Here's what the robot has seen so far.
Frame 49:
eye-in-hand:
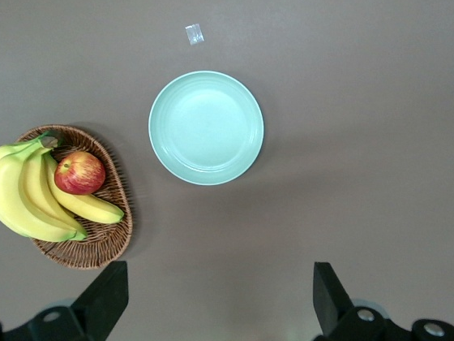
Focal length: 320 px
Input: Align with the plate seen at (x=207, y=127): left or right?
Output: Left.
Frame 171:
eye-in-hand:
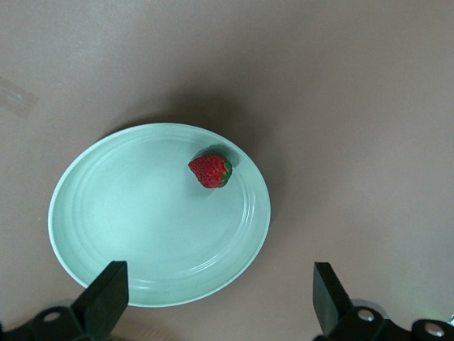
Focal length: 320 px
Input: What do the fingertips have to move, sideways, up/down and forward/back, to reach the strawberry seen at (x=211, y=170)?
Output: 1.6 centimetres to the left / 3.4 centimetres up / 11.4 centimetres forward.
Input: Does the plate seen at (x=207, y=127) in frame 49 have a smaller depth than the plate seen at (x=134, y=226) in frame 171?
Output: Nope.
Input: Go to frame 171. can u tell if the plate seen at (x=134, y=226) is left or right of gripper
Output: Left.
